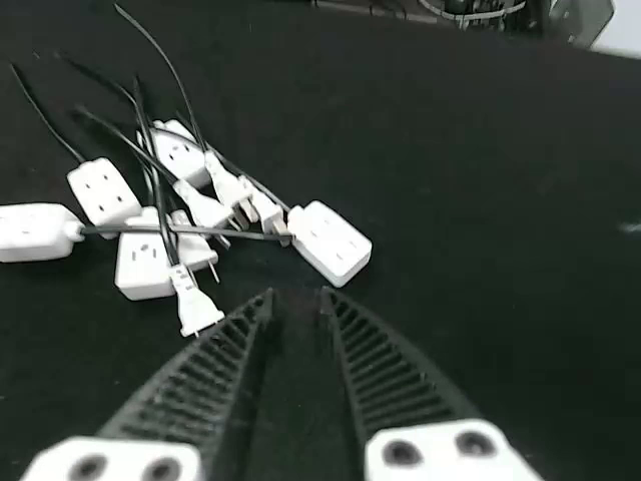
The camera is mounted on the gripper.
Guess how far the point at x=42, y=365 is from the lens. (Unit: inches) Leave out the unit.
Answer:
8.7
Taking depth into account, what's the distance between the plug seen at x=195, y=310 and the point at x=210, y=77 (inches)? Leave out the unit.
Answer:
6.6
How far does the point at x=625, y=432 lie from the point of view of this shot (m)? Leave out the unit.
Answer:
0.223
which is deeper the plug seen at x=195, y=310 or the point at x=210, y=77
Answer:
point at x=210, y=77
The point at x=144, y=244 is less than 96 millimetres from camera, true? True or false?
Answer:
false
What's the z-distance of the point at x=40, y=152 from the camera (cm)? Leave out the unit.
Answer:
27.1
